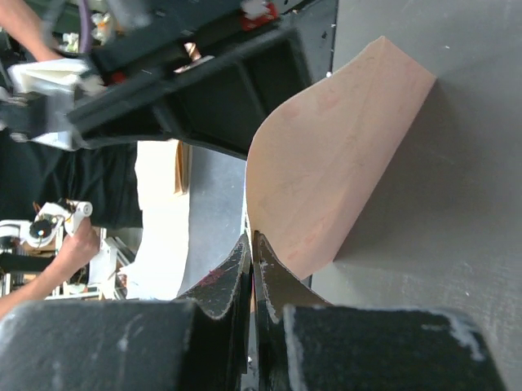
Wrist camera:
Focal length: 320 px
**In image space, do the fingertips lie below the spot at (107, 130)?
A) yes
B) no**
A

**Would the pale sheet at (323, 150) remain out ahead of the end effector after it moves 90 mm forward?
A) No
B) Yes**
A

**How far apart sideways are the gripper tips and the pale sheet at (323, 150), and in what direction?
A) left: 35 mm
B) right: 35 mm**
B

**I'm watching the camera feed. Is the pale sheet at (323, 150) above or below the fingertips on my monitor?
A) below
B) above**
B

